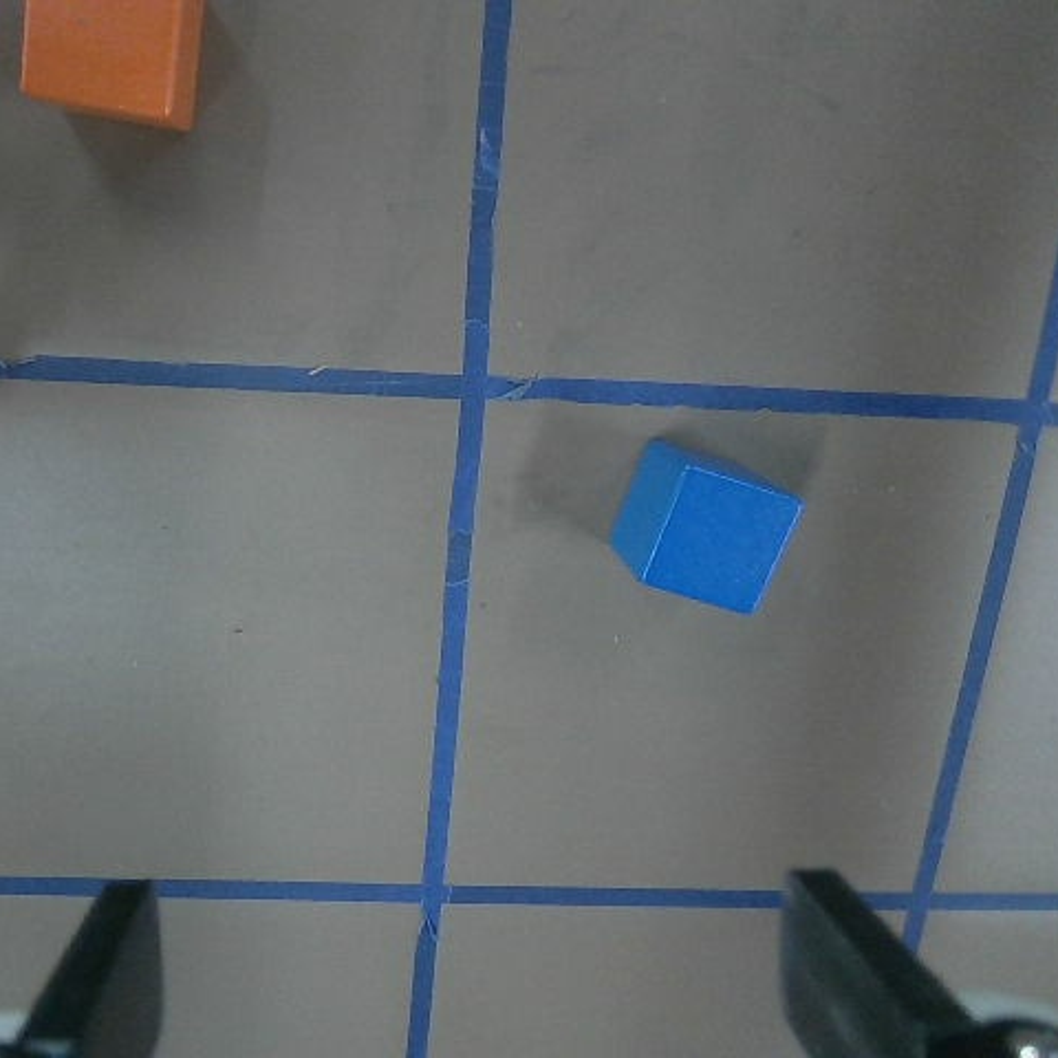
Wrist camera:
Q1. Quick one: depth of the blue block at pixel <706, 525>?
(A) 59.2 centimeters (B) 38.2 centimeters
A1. (B) 38.2 centimeters

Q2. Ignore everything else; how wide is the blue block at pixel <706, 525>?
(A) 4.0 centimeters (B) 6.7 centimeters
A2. (B) 6.7 centimeters

